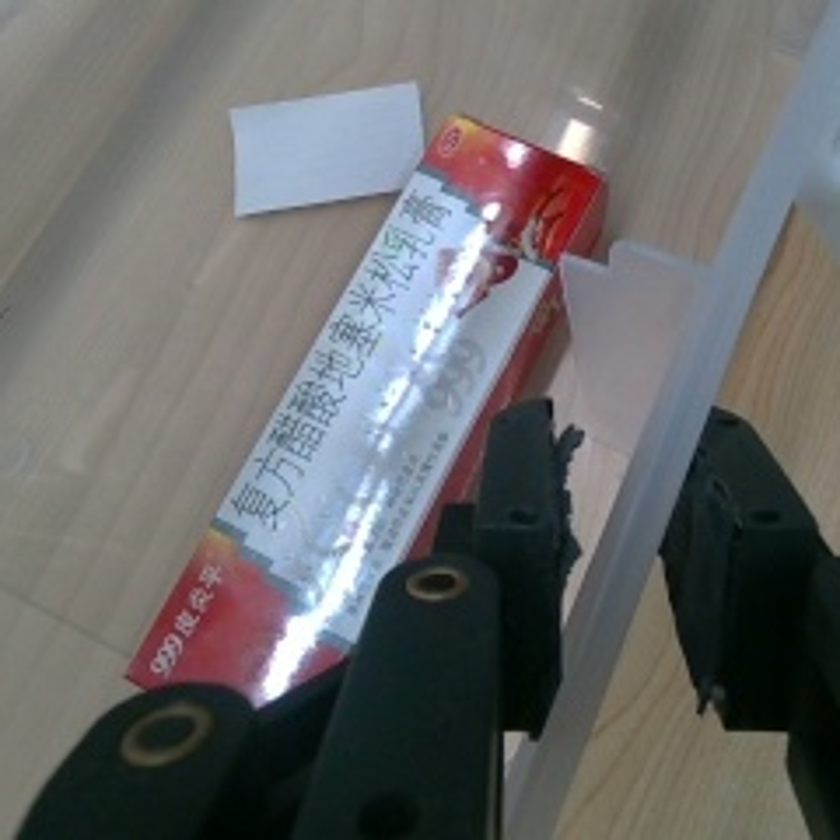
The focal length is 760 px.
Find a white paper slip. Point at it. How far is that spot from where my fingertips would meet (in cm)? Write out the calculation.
Where the fingertips would meet: pixel (600, 470), depth ≈ 11.4 cm
White paper slip: pixel (327, 148), depth ≈ 20.6 cm
Ahead = object depth − fingertip depth = 20.6 − 11.4 = 9.2 cm
Right of the fingertips ≈ -6.6 cm
Down from the fingertips ≈ -8.1 cm
Straight-line distance = √(ahead² + right² + down²) = √(9.2² + (-6.6)² + (-8.1)²) = 13.9 cm
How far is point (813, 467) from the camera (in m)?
0.178
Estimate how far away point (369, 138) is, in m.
0.206
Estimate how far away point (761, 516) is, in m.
0.078
